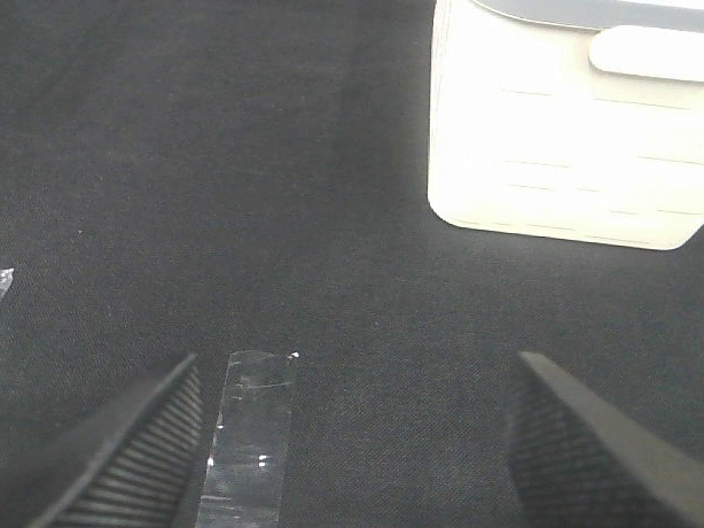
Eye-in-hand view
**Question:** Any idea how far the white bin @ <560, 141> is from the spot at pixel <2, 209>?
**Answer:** 41.1 cm

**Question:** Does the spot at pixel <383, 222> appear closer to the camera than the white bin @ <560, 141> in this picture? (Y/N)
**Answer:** N

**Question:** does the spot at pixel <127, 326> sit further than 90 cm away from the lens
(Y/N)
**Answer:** N

